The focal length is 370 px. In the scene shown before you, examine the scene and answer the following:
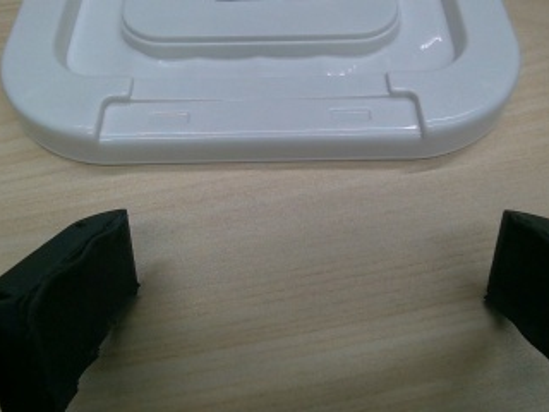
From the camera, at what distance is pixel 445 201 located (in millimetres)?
110

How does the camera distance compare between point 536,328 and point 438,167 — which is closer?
point 536,328

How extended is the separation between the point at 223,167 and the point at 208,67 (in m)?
0.037

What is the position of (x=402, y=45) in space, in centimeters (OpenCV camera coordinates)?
(4.5, -5.6, 13.0)

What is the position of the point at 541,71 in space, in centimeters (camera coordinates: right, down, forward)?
(9.6, -4.9, 13.2)

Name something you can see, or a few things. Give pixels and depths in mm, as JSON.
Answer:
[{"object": "white lid", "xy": [258, 78], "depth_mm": 122}]

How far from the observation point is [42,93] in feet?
0.371

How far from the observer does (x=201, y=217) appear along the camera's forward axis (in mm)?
109

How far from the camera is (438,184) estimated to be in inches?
4.44

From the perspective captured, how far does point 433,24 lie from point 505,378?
11.6 centimetres

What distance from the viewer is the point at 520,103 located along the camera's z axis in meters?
0.126

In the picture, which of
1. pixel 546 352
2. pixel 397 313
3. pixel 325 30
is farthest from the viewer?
pixel 325 30

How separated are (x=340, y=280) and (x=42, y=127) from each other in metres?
0.097

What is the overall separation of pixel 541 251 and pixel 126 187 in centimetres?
10.7

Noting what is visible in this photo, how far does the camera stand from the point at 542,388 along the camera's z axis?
88 mm

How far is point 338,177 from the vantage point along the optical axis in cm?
11.4

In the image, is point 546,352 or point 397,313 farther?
point 397,313

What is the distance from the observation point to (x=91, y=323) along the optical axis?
71 millimetres
